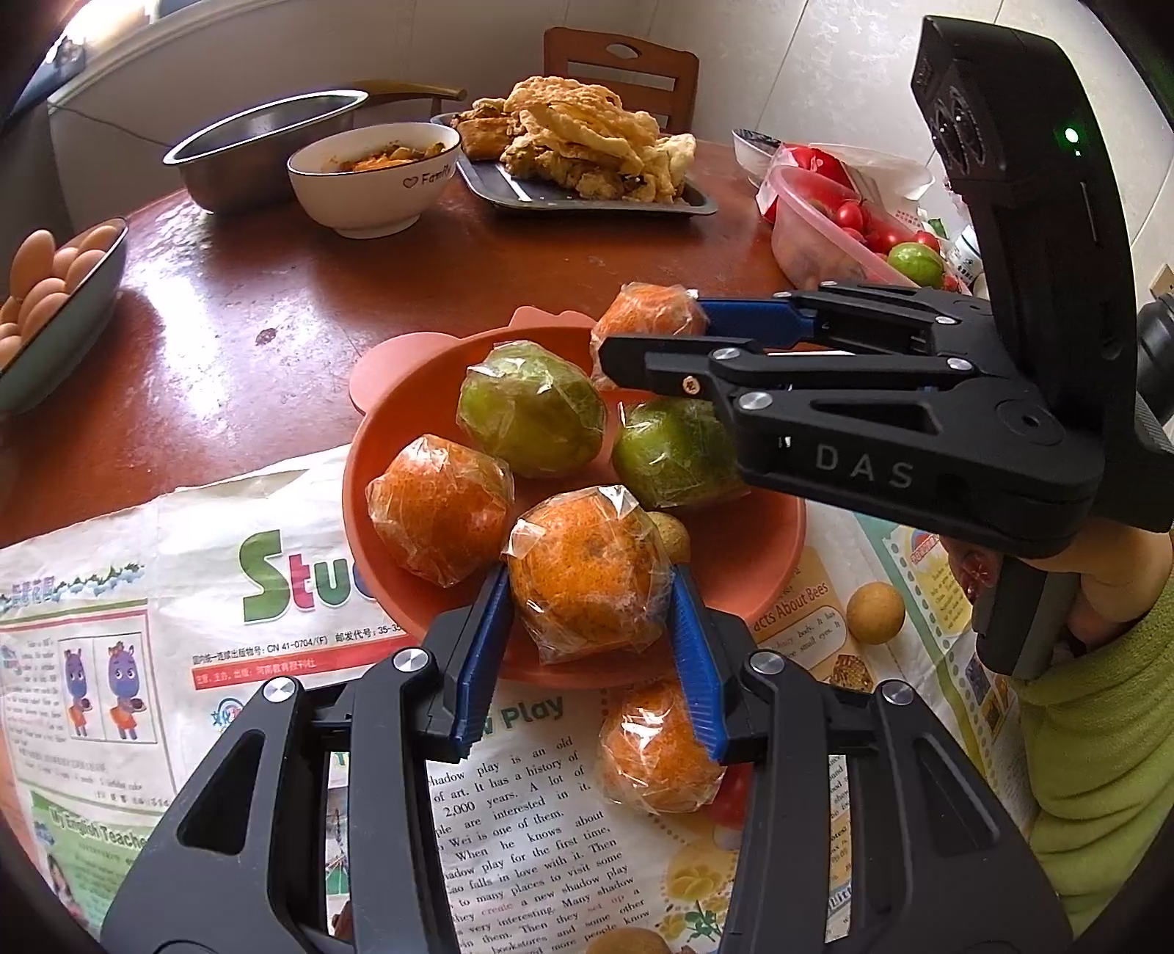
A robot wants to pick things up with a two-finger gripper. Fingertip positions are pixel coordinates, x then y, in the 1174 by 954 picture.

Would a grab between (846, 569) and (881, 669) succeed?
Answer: Yes

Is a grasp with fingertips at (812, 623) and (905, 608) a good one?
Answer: Yes

